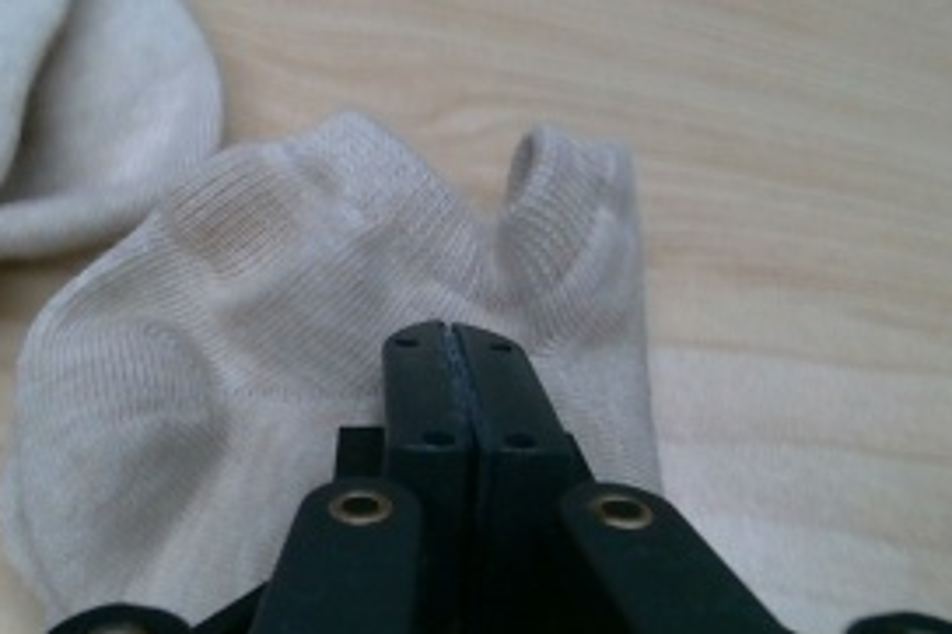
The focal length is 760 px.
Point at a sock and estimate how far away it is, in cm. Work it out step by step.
Location: (201, 355)
Opposite edges: (13, 440), (639, 262)
Apparent size = sqrt((639 - 13)^2 + (440 - 262)^2) = 651 px
Actual size: about 8.7 cm
Distance from the camera = focal length * actual size / apparent size = 760 * 8.7 / 651 = 10.2 cm
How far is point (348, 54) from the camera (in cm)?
15.3
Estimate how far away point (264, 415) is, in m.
0.099
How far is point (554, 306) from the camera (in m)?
0.106
